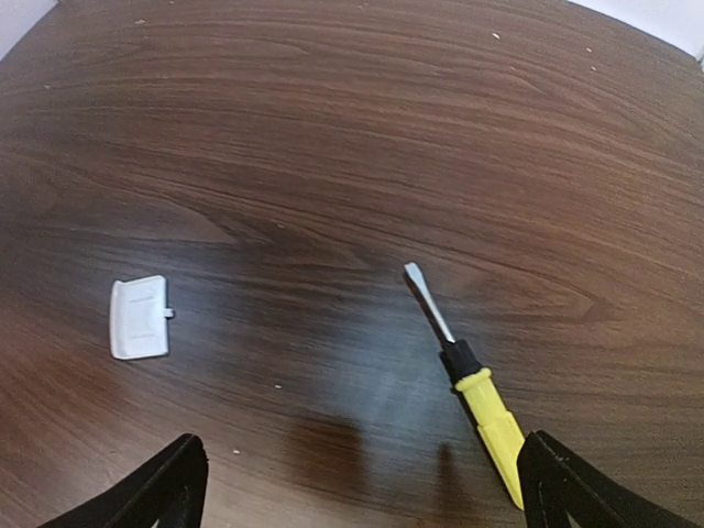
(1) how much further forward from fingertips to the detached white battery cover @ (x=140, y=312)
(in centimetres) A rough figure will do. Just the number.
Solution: 11
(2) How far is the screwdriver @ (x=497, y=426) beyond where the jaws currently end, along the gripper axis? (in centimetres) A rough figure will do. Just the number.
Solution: 5
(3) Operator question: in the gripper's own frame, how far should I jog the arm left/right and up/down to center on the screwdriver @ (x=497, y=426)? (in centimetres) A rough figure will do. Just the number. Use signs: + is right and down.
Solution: [7, 5]
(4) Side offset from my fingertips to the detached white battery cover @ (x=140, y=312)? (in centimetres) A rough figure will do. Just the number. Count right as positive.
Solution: -13
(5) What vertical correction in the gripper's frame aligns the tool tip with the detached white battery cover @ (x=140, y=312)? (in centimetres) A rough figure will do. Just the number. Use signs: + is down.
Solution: 2
